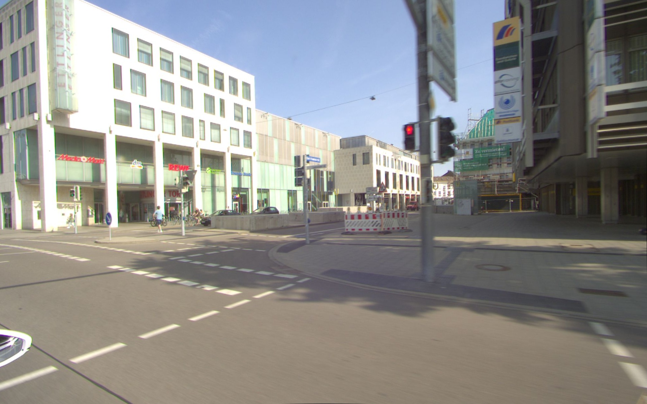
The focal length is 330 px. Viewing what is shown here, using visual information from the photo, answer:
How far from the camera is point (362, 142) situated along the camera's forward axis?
253 ft

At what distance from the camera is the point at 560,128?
1328 cm

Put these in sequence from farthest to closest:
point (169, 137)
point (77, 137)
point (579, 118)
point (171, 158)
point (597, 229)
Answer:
point (171, 158)
point (169, 137)
point (77, 137)
point (597, 229)
point (579, 118)

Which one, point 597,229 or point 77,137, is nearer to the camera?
point 597,229

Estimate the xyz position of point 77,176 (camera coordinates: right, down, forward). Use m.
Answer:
(-25.37, -3.13, 34.05)

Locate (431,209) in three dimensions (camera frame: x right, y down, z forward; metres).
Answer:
(2.25, 0.02, 6.88)

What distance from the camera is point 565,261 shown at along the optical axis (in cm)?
840

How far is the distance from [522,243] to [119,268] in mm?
12895

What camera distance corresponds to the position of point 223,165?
49958 mm

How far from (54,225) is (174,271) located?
96.8 ft

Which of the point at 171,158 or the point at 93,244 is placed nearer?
the point at 93,244

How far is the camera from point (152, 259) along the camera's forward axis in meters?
10.4

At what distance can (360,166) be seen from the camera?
74021 millimetres

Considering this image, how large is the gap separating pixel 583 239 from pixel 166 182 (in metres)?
42.5

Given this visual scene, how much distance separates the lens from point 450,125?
261 inches

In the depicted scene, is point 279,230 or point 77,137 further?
point 77,137

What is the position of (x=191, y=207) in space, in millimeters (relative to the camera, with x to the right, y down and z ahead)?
(-19156, -138, 47847)

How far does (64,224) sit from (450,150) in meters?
41.9

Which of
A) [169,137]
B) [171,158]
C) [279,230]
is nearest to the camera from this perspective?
[279,230]

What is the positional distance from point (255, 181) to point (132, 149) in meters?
17.3

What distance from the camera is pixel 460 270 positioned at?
7.89 m

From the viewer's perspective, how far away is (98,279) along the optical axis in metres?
7.41

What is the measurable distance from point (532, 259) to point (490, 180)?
5215cm
